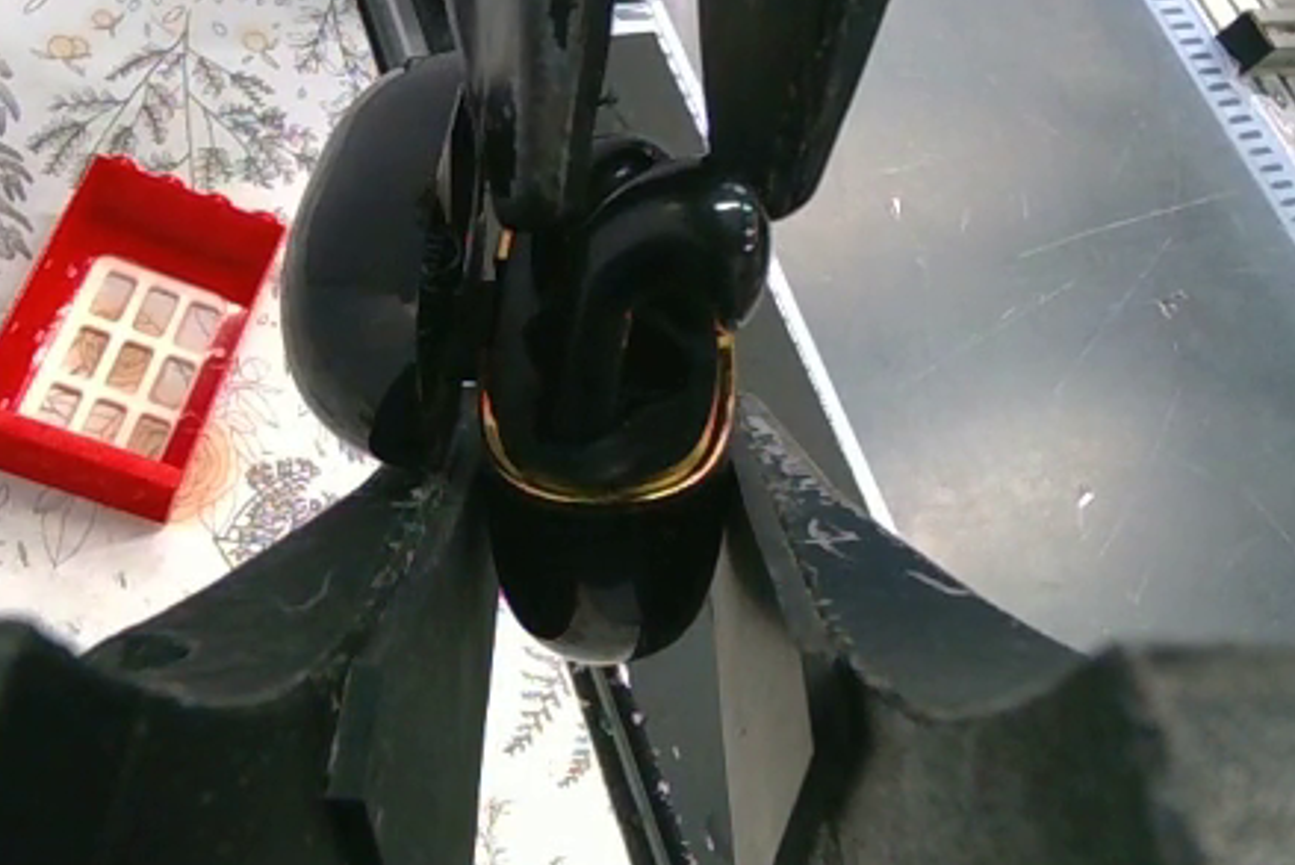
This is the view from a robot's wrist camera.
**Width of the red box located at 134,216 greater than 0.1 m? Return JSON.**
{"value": false}

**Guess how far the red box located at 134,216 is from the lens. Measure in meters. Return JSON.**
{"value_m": 0.414}

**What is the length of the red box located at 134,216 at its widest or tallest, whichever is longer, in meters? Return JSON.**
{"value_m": 0.102}

